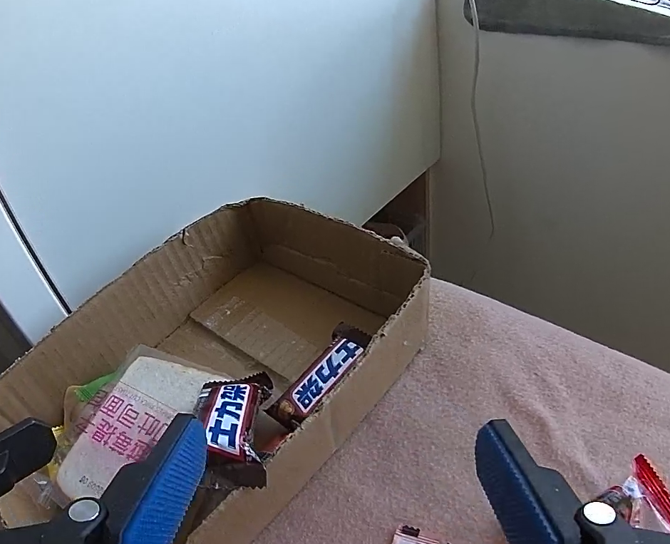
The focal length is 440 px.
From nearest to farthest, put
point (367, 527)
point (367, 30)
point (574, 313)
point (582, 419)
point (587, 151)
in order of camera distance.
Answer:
point (367, 527) → point (582, 419) → point (367, 30) → point (587, 151) → point (574, 313)

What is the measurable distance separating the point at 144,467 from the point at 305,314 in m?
0.219

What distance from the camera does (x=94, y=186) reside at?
29.0cm

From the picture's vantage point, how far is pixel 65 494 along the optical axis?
17.1cm

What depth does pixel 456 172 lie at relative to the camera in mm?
714

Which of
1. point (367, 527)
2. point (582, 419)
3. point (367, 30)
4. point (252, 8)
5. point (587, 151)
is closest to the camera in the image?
point (367, 527)

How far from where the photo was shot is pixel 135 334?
0.283m

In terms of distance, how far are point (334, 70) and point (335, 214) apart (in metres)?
0.182

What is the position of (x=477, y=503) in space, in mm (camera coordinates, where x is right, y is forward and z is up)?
(72, 189, -114)

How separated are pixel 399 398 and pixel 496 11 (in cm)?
55.3

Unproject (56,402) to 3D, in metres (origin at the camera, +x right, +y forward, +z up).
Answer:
(-0.187, 0.241, -0.083)

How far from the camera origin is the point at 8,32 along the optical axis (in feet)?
0.628

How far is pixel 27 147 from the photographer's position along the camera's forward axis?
0.235 metres

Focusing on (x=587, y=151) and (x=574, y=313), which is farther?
(x=574, y=313)

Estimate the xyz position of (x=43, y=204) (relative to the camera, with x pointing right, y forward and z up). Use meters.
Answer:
(-0.205, 0.259, 0.052)

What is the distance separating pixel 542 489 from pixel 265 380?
164mm

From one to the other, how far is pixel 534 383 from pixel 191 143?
1.048 ft

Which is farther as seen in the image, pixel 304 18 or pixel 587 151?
pixel 587 151

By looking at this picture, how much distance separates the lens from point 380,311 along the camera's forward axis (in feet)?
0.955

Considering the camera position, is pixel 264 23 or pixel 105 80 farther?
pixel 264 23

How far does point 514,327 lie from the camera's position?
0.890ft

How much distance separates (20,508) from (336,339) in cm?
20.8

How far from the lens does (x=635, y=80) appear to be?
0.438 metres
